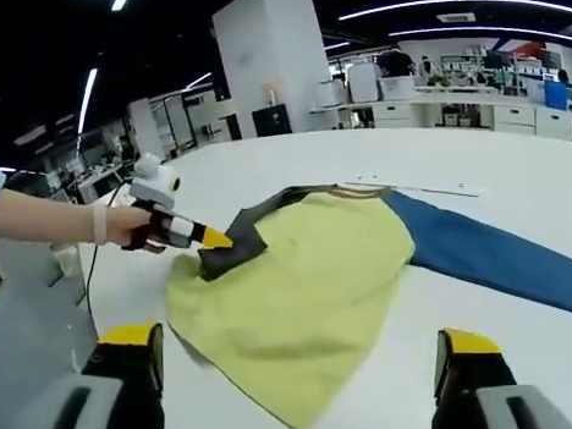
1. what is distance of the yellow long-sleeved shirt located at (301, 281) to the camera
That's 0.299 metres.
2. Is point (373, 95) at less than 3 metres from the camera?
yes
